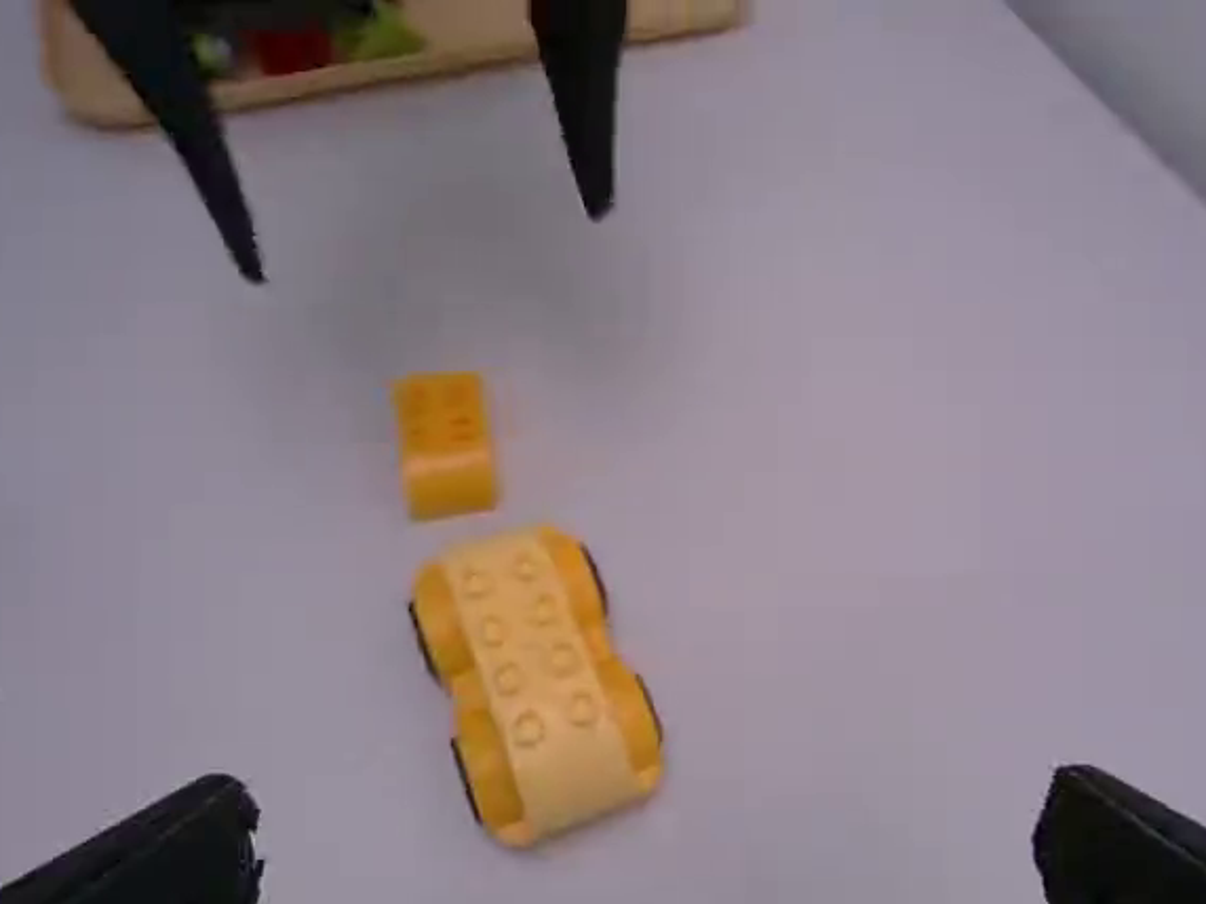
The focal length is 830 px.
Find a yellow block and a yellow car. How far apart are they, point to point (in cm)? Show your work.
Yellow block: at (448, 475), depth ≈ 29.6 cm
Yellow car: at (555, 747), depth ≈ 22.9 cm
Offset in the image plane ≈ 9.1 cm
Depth offset = 29.6 − 22.9 = 6.7 cm
Distance = √(offset in the image plane² + depth offset²) = √(9.1² + 6.7²) = 11.3 cm
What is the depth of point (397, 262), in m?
0.368
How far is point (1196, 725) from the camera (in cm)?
28.4
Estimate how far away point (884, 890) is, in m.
0.250
